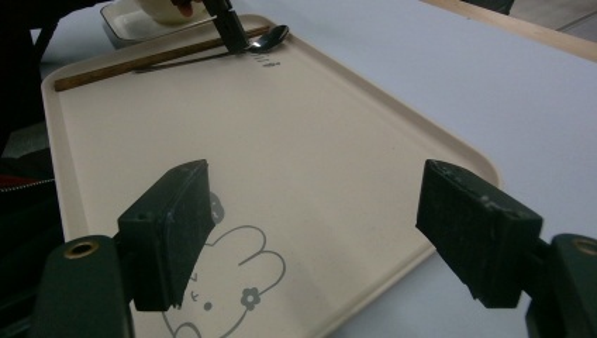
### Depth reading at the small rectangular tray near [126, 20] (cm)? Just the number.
43.7

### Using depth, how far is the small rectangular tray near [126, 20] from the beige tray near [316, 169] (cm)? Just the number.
39.4

